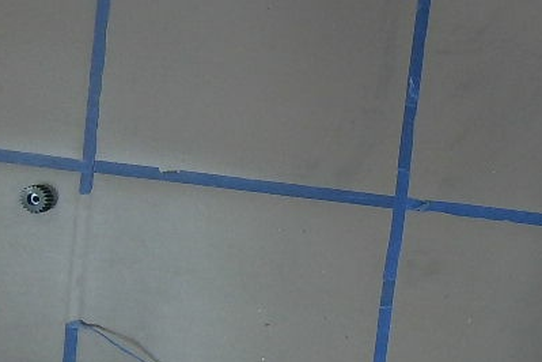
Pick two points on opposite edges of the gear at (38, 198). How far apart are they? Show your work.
True size ≈ 2.6 cm
Edge pixels: (21, 198), (56, 198)
Size in the image = 56 − 21 = 35 px
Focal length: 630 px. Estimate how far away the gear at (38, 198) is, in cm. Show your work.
Distance = focal length × true size / size in the image = 630 × 2.6 / 35 = 46.8 cm
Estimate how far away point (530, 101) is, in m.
0.498
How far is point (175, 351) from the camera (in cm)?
50.9
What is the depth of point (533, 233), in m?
0.508
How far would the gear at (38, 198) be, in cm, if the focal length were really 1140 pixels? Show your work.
Distance = focal length × true size / size in the image = 1140 × 2.6 / 35 = 84.7 cm
